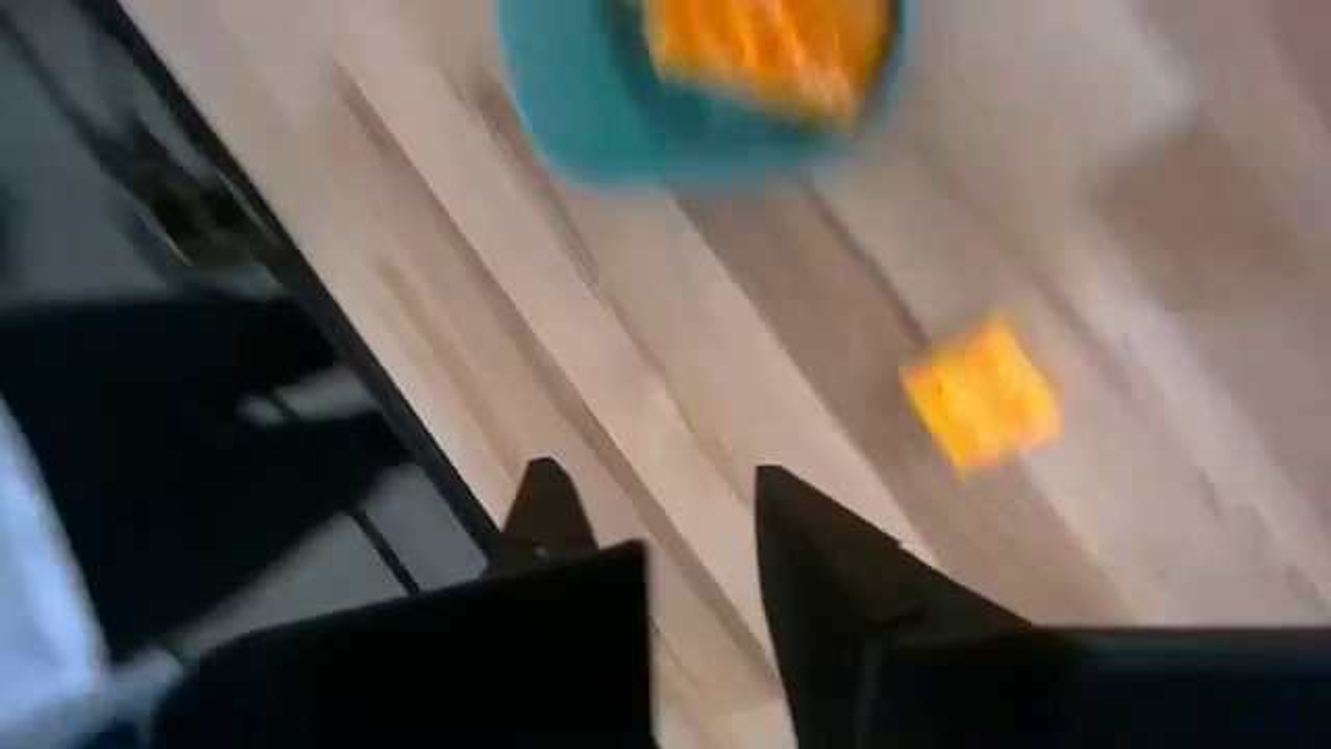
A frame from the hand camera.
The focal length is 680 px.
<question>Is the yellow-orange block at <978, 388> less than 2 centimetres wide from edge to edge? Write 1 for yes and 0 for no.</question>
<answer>0</answer>
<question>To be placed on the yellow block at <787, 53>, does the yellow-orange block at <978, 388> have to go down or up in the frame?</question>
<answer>up</answer>
